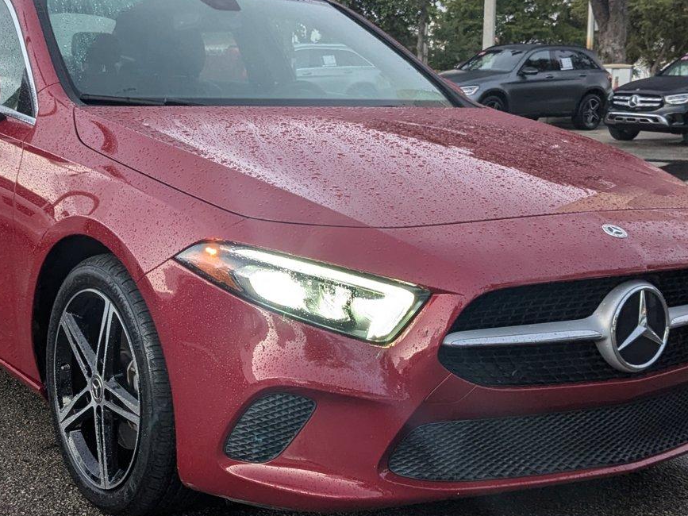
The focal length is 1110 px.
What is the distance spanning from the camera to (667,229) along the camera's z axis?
9.95ft

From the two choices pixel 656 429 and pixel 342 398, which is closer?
pixel 342 398

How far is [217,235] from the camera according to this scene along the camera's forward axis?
264cm

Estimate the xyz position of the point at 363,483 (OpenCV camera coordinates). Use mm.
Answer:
(47, 526, 2570)

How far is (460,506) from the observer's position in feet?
10.7

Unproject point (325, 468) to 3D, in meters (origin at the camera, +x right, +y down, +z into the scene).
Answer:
(-0.04, 0.49, 2.57)

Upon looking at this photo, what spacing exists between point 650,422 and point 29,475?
188cm

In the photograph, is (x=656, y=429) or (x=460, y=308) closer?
(x=460, y=308)

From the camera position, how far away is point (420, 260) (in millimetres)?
2567

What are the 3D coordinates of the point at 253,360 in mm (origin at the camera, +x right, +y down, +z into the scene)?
(-209, 236, 2549)

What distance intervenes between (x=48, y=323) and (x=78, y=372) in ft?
0.68

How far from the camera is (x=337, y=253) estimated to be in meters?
2.55

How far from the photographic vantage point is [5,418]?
394 cm

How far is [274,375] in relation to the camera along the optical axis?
2.52 meters

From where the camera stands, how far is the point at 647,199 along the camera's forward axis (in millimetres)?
3221

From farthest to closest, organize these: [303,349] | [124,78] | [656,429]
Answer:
[124,78] > [656,429] > [303,349]

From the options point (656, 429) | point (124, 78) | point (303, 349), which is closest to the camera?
point (303, 349)

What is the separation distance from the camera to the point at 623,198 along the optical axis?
10.4 feet

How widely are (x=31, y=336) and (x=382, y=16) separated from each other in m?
22.8

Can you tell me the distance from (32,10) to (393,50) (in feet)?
5.26

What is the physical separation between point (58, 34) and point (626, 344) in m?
2.10

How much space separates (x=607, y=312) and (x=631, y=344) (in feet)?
0.38

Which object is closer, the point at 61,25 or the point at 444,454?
the point at 444,454
